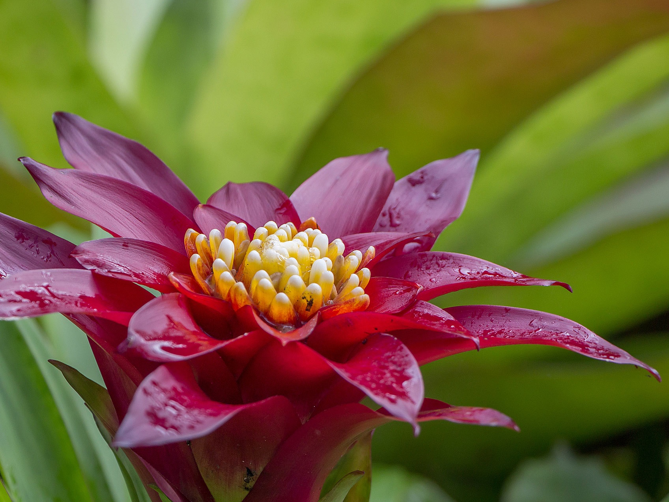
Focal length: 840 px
The real-world length of the center rosette comes to approximately 4.2cm.
